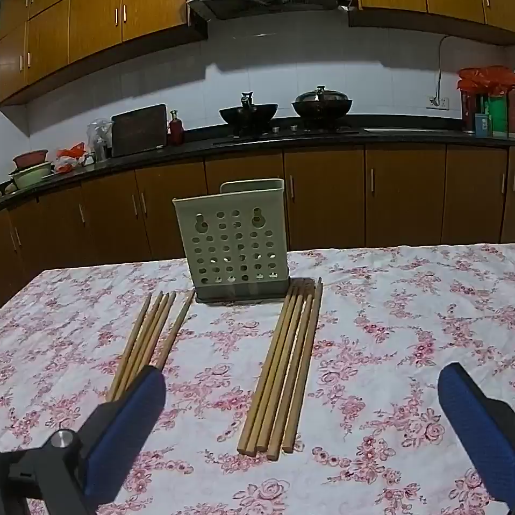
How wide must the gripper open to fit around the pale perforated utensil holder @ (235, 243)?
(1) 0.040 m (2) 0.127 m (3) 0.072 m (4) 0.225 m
2
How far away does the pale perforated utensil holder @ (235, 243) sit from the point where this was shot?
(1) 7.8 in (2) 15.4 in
2
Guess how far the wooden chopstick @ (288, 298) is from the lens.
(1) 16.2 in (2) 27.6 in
1
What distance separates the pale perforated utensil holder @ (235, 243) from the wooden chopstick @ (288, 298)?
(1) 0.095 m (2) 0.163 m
1
